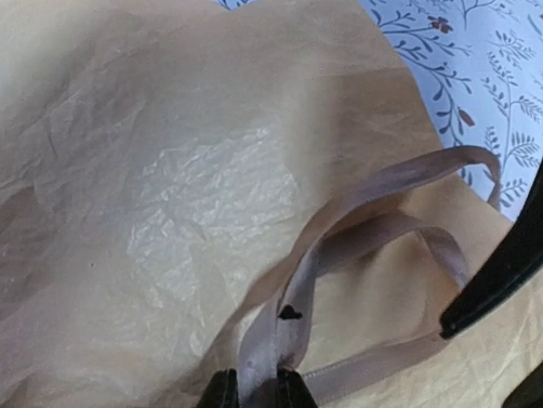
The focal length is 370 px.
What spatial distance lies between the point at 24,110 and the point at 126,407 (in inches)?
4.72

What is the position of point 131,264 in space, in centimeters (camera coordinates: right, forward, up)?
(-4.3, 10.8, -1.9)

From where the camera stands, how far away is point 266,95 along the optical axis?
13.9 centimetres

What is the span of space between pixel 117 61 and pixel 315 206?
10.3cm

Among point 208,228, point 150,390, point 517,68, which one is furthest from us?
point 517,68

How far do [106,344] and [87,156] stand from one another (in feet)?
0.216

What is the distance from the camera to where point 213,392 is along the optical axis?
2.92 inches

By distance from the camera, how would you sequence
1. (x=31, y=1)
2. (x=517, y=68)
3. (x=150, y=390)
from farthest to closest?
(x=517, y=68), (x=31, y=1), (x=150, y=390)

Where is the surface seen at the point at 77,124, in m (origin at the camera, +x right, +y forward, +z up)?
(-0.074, 0.125, 0.030)

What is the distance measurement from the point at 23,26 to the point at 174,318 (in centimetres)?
16.4

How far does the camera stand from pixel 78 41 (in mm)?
143

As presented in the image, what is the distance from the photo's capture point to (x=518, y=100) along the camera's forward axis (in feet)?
0.600

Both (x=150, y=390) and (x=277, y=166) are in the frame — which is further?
(x=277, y=166)

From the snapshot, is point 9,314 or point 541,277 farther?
point 541,277

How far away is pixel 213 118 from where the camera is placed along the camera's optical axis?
0.434 feet

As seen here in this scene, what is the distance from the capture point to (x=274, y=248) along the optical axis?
0.381 feet

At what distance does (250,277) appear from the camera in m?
0.111

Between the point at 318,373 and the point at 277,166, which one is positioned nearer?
the point at 318,373

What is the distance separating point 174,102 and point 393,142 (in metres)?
0.087

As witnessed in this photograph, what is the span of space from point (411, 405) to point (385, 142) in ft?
0.317

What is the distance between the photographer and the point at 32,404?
3.34 inches

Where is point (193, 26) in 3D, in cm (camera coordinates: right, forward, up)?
(-3.6, 15.4, 8.2)

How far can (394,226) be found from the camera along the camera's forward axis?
0.410ft
